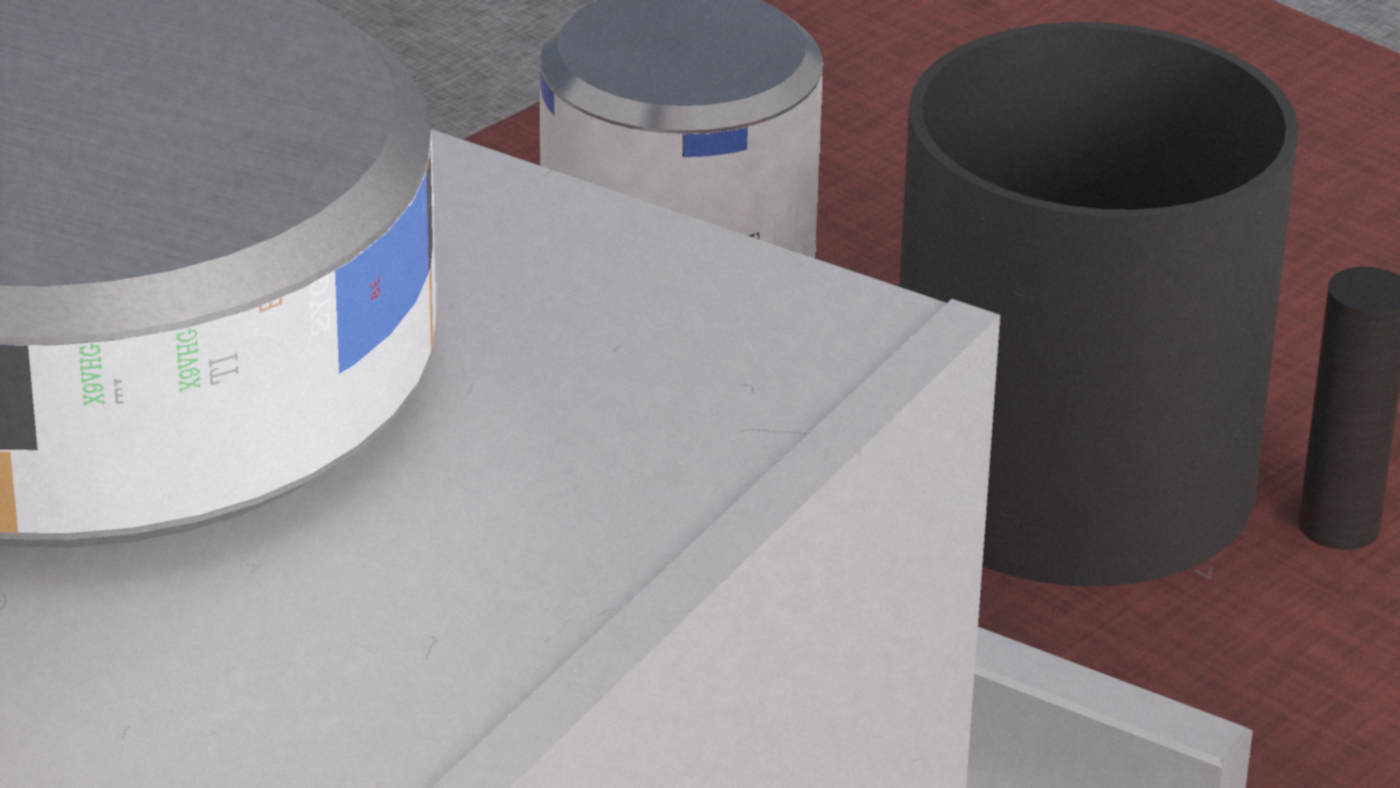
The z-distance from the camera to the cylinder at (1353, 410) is 95 cm.
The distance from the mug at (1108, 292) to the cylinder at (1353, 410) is 8 cm.
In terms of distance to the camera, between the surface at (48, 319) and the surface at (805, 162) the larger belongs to the surface at (805, 162).
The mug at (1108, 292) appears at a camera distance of 91 cm.
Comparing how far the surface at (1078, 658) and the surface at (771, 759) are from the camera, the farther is the surface at (1078, 658).
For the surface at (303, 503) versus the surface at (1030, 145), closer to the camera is the surface at (303, 503).
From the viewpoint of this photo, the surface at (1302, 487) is 97 cm away.
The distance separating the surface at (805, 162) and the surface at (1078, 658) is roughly 13 cm.
